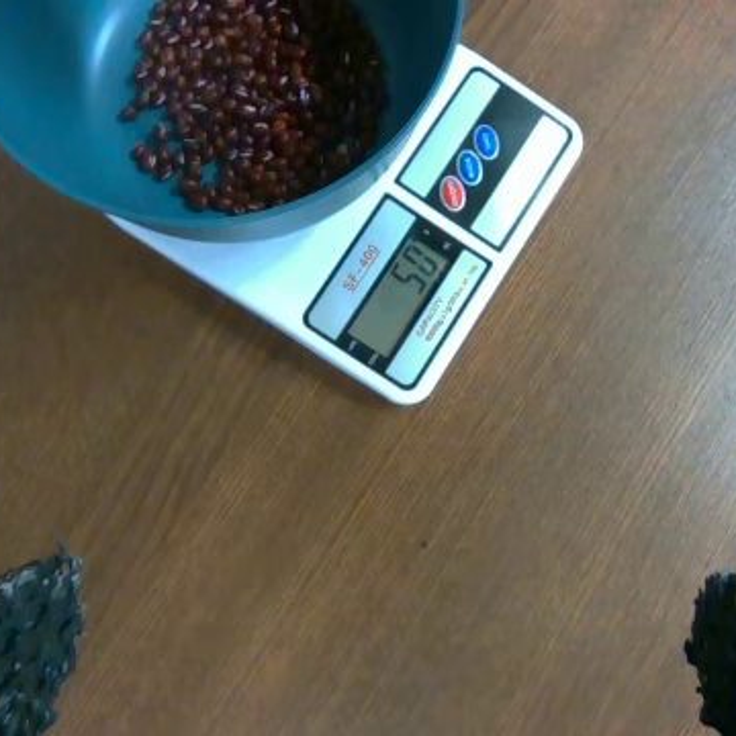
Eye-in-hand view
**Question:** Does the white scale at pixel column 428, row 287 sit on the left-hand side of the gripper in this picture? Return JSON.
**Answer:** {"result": false}

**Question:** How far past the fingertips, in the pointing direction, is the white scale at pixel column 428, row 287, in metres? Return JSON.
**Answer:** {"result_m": 0.203}

